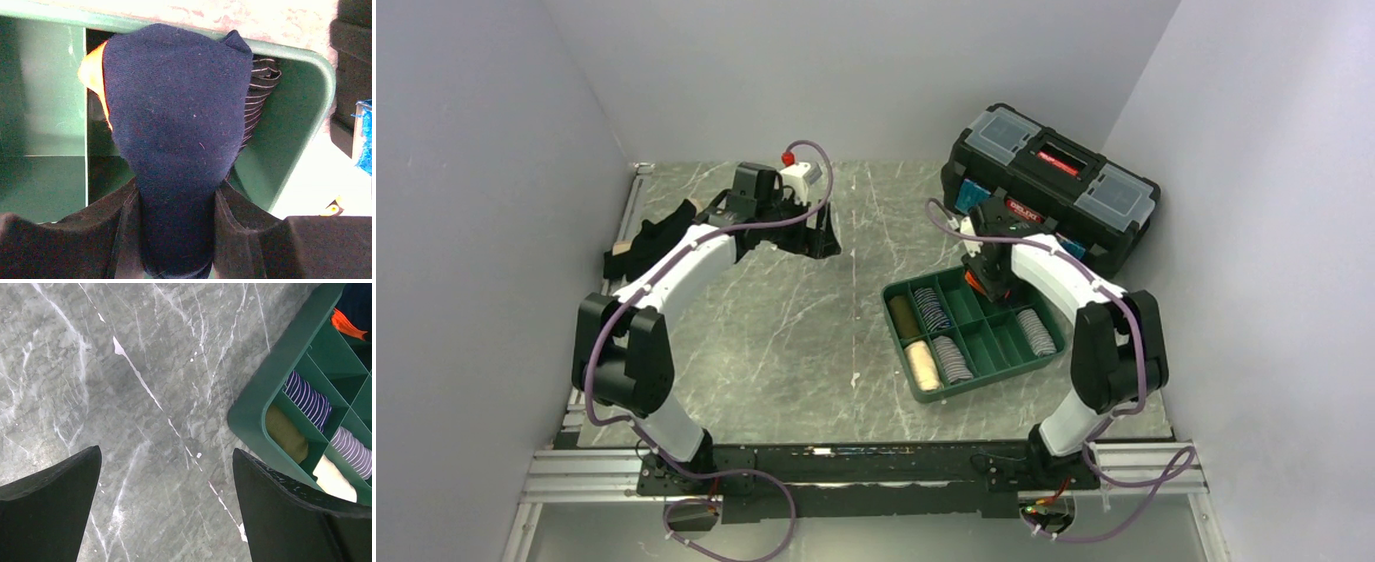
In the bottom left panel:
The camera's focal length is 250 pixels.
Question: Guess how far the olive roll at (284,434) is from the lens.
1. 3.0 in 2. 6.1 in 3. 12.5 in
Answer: 3. 12.5 in

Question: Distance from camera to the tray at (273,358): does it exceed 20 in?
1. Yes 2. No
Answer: 2. No

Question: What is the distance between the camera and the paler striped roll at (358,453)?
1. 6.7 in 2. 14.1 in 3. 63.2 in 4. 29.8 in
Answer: 2. 14.1 in

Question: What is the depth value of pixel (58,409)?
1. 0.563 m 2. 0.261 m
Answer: 2. 0.261 m

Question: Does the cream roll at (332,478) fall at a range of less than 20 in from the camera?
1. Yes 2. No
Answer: 1. Yes

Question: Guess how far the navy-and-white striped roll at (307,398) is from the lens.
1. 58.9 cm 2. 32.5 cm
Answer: 2. 32.5 cm

